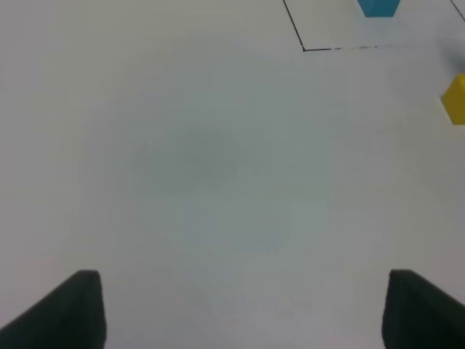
[INFO] range to the yellow block from gripper tips: 42.6 centimeters
